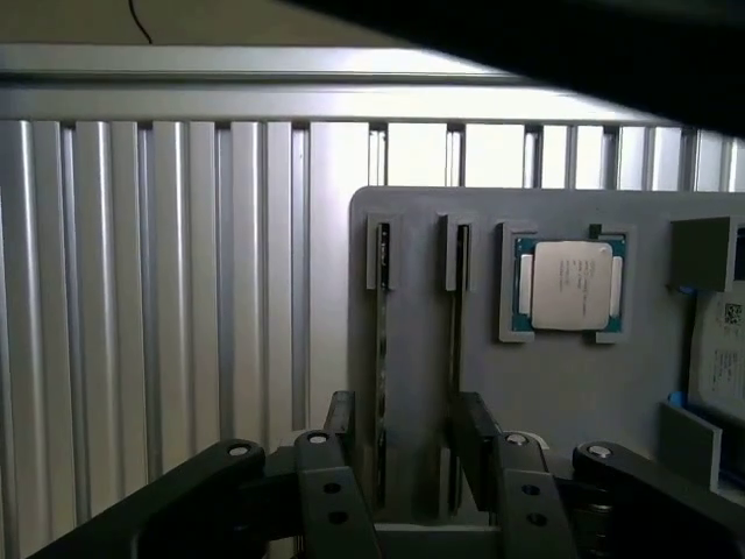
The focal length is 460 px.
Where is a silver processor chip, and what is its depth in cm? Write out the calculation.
Pixel: (573, 270)
Opposite edges: (569, 330), (573, 242)
Size in the image = sqrt((573 - 569)**2 + (330 - 242)**2) = 88 px
Actual size ~ 4.2 cm
Distance = focal length * actual size / size in the image = 460 * 4.2 / 88 = 22.0 cm
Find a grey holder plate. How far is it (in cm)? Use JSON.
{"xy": [560, 387], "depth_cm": 23.5}
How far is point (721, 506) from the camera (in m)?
0.08
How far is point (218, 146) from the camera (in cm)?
23.8
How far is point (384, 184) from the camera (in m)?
0.24
